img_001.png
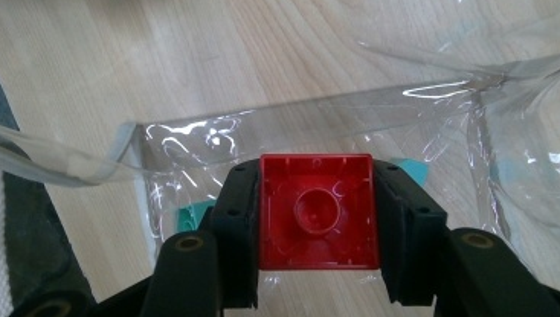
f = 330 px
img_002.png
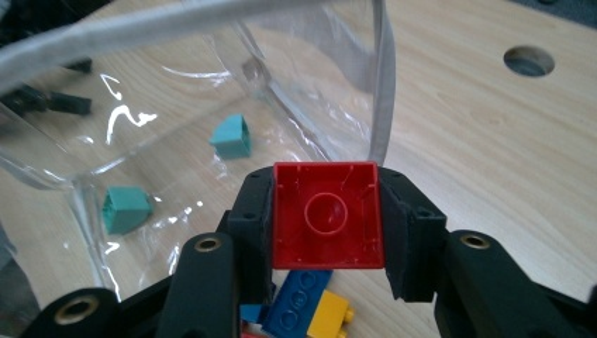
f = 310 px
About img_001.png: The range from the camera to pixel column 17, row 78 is 23.8 centimetres.
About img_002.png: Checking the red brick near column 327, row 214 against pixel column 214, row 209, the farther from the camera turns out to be pixel column 214, row 209.
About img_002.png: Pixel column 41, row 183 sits 26.9 centimetres from the camera.
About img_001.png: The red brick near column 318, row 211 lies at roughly 9.6 centimetres from the camera.
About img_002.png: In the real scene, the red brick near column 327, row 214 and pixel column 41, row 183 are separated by 29.2 centimetres, point to point.
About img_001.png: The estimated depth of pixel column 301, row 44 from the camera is 22.1 centimetres.
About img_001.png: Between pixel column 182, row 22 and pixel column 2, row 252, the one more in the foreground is pixel column 2, row 252.
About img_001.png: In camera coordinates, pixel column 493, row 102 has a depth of 21.2 centimetres.
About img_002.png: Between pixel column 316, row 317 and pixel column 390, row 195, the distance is 15.5 centimetres.
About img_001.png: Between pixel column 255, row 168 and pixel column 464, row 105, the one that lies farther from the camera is pixel column 464, row 105.
